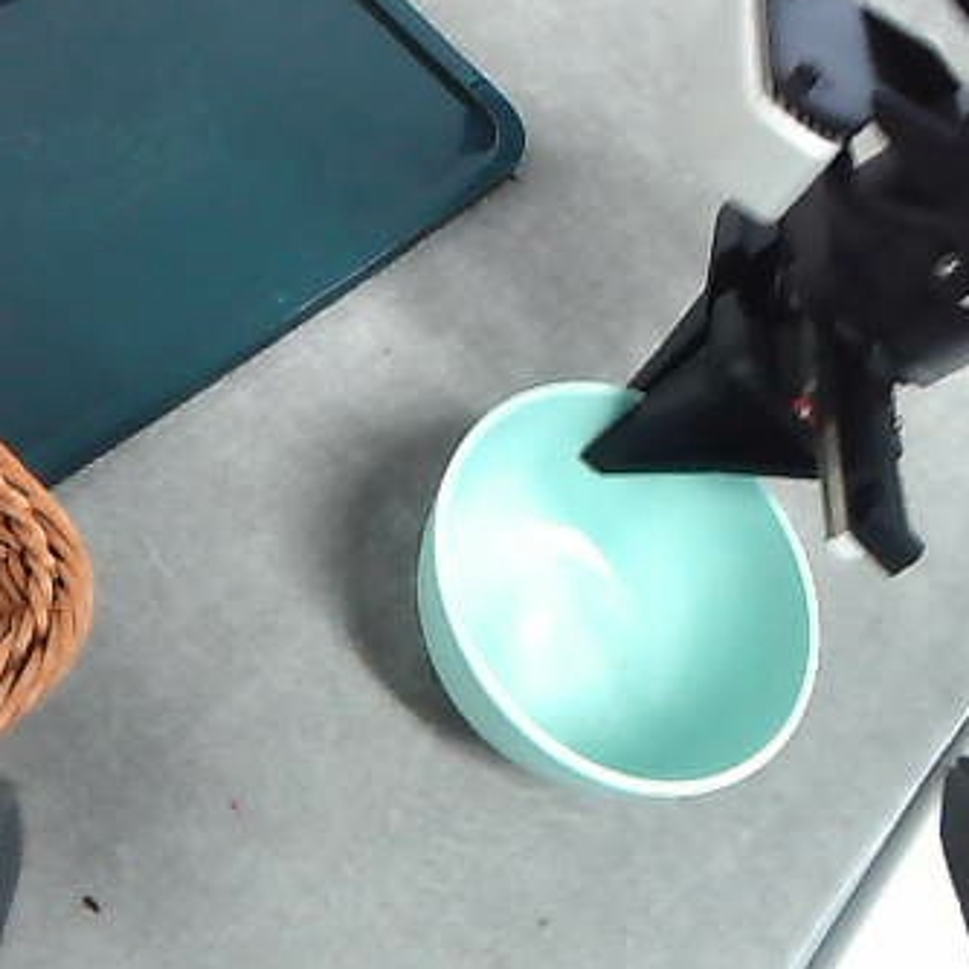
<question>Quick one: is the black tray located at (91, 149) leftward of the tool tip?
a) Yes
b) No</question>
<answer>a)</answer>
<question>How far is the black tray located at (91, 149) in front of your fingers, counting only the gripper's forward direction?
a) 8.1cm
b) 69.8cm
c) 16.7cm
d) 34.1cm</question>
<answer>d)</answer>
